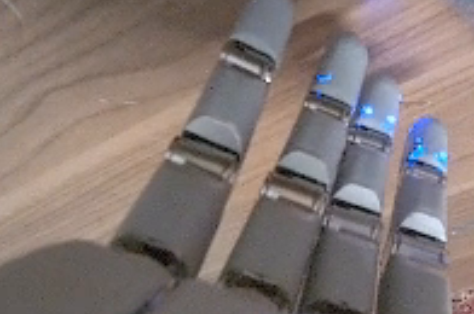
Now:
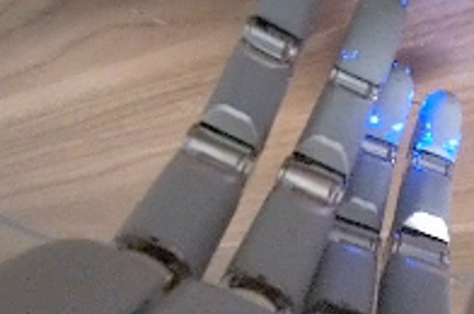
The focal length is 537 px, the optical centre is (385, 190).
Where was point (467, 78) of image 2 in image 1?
[441, 71]
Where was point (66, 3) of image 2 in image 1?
[32, 111]
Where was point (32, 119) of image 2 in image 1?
[20, 213]
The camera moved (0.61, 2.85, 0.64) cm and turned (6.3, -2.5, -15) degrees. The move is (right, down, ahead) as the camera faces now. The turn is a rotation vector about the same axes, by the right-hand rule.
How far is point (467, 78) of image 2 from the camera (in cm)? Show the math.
Match in image 1: (441, 71)
Lens distortion: small, but non-square pixels can throw off triangulation
Depth: about 21.1 cm
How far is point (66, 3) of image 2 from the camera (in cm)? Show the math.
Match in image 1: (32, 111)
Lens distortion: small, but non-square pixels can throw off triangulation
Depth: about 20.2 cm
